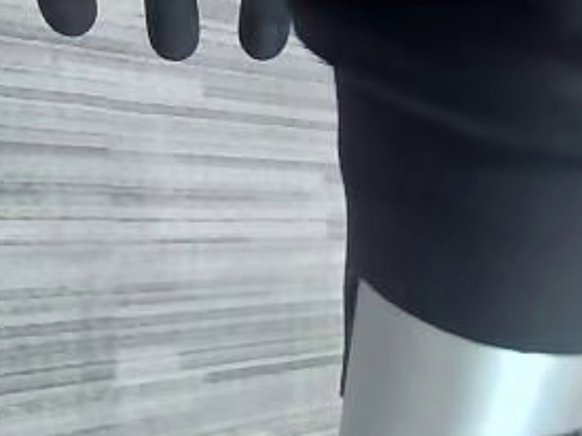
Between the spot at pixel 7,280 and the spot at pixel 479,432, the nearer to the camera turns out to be the spot at pixel 479,432.
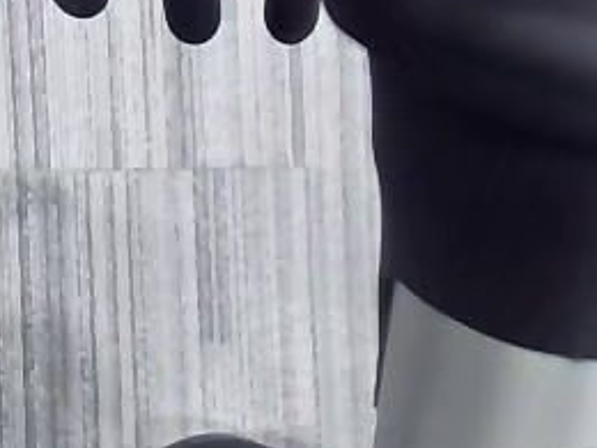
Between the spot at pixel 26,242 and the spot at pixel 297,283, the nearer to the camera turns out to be the spot at pixel 26,242.
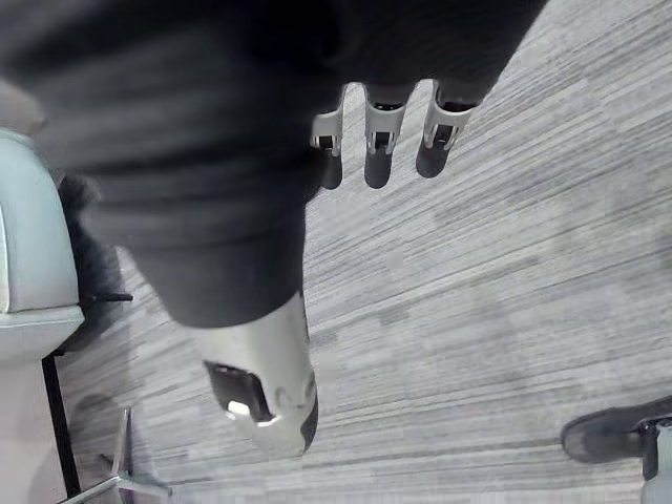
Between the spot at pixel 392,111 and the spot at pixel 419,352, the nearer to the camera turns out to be the spot at pixel 392,111.
